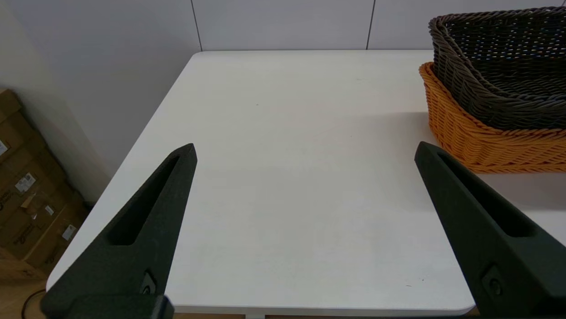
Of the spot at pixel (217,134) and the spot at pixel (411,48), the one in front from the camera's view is the spot at pixel (217,134).
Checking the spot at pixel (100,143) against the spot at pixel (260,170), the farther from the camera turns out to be the spot at pixel (100,143).
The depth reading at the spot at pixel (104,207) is 351 millimeters.
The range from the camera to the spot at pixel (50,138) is 888 millimeters.
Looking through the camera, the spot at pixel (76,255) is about 295 millimeters away.
